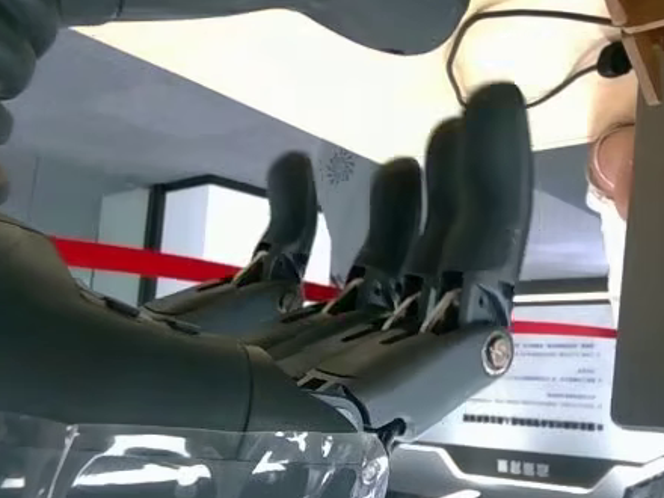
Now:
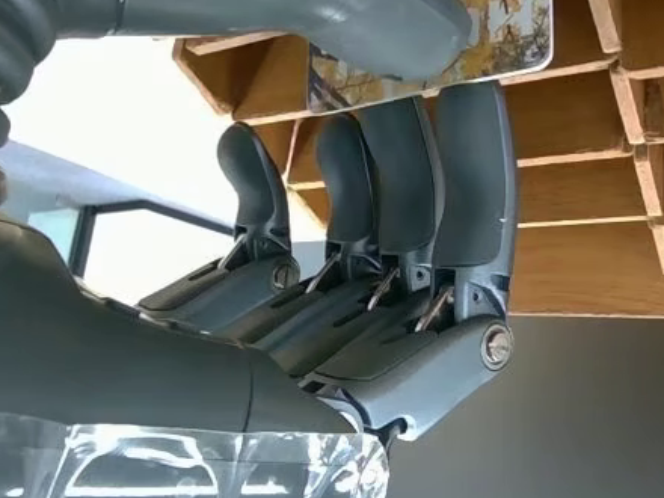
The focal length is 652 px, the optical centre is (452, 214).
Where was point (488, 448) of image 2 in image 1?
out of view
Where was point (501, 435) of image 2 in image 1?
out of view
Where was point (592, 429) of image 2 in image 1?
out of view
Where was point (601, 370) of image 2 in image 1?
out of view
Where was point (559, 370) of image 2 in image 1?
out of view
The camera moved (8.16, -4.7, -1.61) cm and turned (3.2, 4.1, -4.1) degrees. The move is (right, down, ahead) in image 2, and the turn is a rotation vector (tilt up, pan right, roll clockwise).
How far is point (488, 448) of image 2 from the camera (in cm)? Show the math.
In image 1: out of view, so can't triangulate
Depth by eye ≈ 26.2 cm
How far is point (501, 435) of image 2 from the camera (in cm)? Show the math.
In image 1: out of view, so can't triangulate
Depth by eye ≈ 26.3 cm
